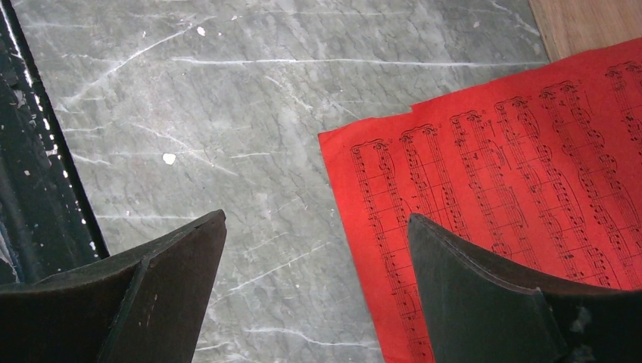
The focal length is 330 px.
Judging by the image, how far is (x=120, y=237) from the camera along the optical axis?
261 millimetres

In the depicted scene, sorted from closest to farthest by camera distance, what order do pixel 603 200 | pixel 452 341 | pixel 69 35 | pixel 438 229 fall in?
pixel 452 341
pixel 438 229
pixel 603 200
pixel 69 35

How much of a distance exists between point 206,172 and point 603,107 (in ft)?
1.035

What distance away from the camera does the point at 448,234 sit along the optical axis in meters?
0.112

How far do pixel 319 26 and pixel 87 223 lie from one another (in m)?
0.245

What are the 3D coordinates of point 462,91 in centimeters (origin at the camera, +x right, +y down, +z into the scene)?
(10.9, -7.1, 26.3)

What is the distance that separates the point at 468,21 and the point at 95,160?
0.325m

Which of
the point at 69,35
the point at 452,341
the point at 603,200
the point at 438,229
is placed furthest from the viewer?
the point at 69,35

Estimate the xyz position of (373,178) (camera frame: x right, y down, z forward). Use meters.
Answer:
(0.037, -0.001, 0.262)

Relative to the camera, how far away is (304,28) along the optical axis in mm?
267

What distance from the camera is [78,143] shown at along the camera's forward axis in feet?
0.858

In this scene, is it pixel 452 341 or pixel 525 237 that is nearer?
pixel 452 341

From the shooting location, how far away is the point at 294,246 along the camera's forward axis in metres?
0.263

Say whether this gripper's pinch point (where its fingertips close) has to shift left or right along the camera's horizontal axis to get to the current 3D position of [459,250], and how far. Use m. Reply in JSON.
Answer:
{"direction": "right", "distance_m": 0.045}

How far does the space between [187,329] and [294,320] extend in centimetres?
16.4

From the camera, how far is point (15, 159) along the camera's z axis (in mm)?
259

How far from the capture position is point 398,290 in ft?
0.842

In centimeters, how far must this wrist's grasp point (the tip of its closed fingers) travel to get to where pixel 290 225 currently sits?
11.8

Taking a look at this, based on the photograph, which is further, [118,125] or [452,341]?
[118,125]

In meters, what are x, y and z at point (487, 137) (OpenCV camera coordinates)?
(0.128, -0.034, 0.261)

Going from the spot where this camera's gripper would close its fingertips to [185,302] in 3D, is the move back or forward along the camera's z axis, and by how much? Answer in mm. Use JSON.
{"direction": "back", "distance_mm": 40}

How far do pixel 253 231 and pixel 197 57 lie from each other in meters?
0.147

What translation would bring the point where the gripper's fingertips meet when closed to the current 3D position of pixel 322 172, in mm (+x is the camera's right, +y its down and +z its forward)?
(2, -24, 115)

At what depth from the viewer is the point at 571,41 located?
260 mm

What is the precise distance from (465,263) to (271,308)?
0.209m

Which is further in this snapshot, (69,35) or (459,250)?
(69,35)

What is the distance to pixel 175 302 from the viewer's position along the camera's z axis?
0.336 ft
